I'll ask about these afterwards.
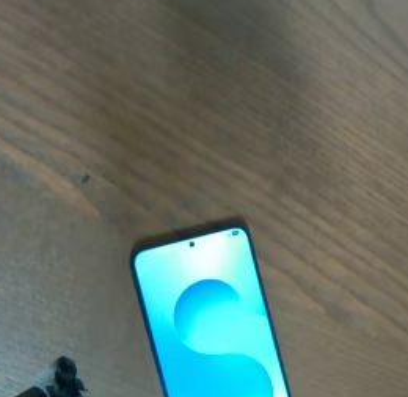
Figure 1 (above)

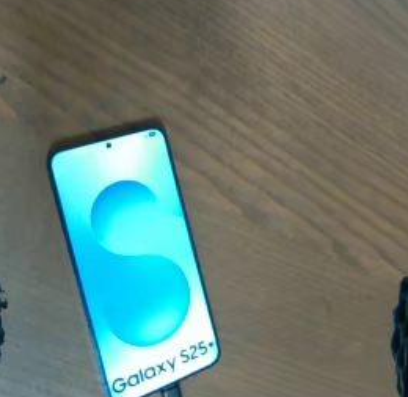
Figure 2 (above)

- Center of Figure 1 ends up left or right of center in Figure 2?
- left
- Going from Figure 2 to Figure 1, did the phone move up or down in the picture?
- down
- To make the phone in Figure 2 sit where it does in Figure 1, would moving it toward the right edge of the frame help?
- yes
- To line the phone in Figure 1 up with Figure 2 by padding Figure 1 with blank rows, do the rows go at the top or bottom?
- bottom
